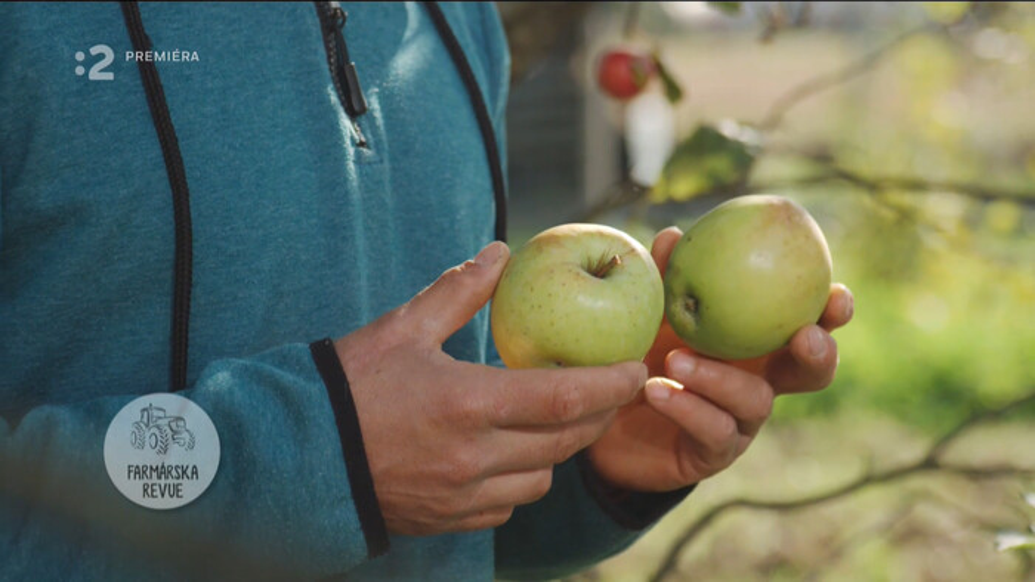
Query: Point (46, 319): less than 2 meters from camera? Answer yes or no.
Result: Yes.
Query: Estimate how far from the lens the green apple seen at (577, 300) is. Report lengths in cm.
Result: 72.8 centimeters.
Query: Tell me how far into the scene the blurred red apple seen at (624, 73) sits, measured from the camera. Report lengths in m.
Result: 1.310 meters.
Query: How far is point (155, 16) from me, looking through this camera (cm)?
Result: 75.5 centimeters.
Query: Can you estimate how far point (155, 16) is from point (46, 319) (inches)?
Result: 5.9 inches.
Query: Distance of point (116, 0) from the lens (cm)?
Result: 74.5 centimeters.
